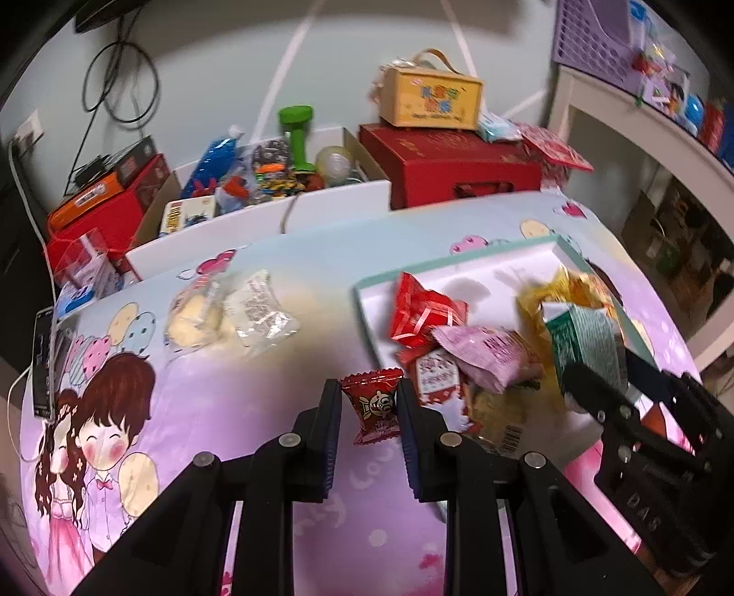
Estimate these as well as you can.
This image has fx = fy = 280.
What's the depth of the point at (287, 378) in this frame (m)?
Roughly 0.24 m.
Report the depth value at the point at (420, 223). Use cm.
Roughly 37 cm.
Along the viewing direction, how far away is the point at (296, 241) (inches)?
Roughly 14 in.
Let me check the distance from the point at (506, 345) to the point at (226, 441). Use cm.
Roughly 24 cm.
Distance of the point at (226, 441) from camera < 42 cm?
Yes.
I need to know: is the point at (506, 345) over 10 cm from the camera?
Yes.
